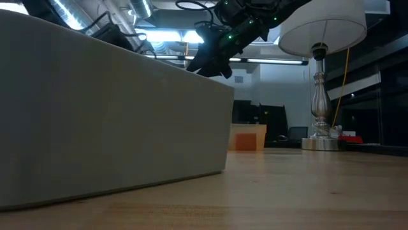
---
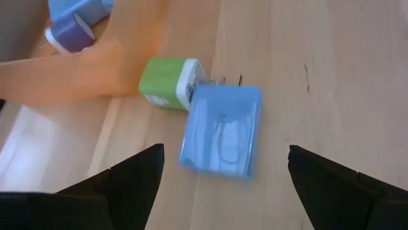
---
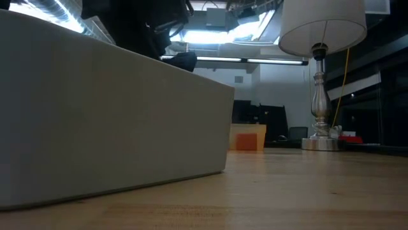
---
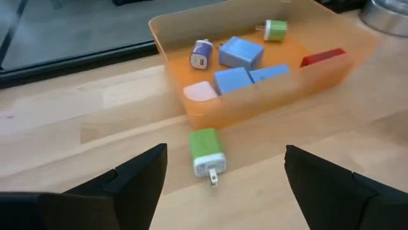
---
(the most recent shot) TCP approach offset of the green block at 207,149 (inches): 3.4
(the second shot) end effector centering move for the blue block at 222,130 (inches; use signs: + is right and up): [0.0, 0.2]
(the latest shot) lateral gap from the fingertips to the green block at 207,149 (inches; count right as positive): -0.4
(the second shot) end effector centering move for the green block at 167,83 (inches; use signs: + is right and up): [-1.5, 1.1]
